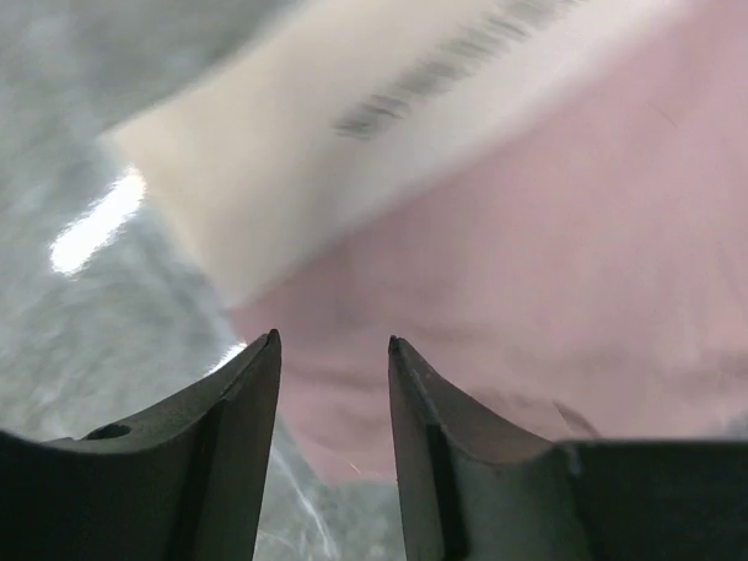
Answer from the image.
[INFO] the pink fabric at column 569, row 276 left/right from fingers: Right: 10.4 centimeters
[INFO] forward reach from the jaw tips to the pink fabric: 6.4 centimeters
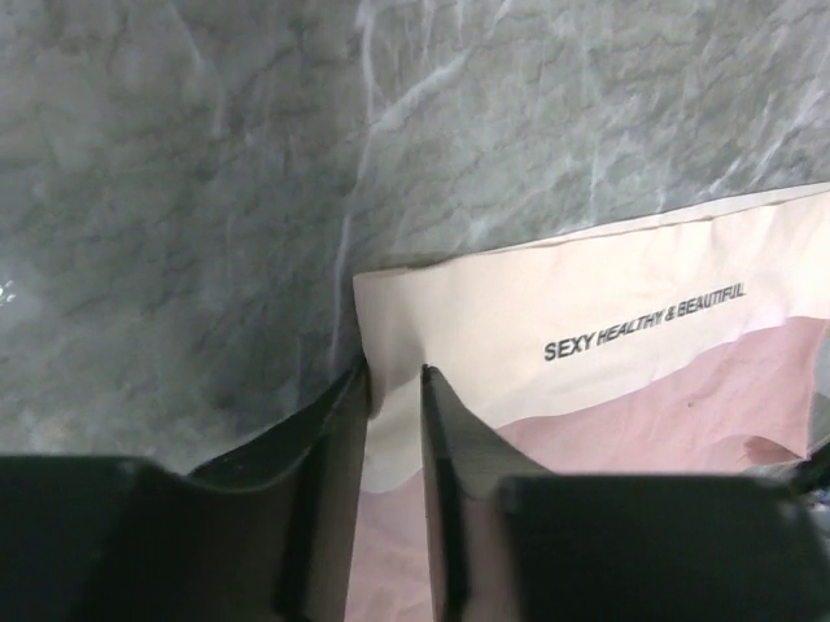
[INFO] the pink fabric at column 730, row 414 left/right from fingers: Right: 20.1 centimeters
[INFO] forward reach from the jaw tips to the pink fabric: 7.1 centimeters
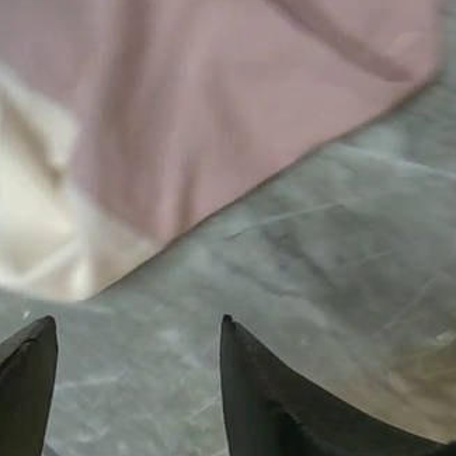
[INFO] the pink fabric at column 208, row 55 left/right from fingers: Right: 2.1 centimeters
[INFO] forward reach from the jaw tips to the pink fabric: 7.9 centimeters
